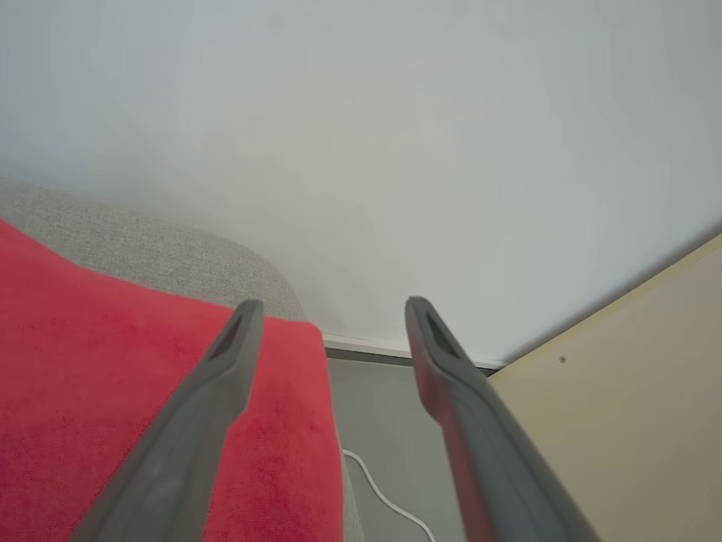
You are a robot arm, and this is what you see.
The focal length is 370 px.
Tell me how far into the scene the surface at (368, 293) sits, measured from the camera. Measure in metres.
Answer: 0.511 metres
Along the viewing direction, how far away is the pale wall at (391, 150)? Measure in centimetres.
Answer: 37.2 centimetres
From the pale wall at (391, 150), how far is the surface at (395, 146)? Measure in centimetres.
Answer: 0.5 centimetres
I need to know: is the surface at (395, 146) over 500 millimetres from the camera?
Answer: No
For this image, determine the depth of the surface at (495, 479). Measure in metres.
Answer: 0.061 metres
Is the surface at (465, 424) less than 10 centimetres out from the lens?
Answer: Yes
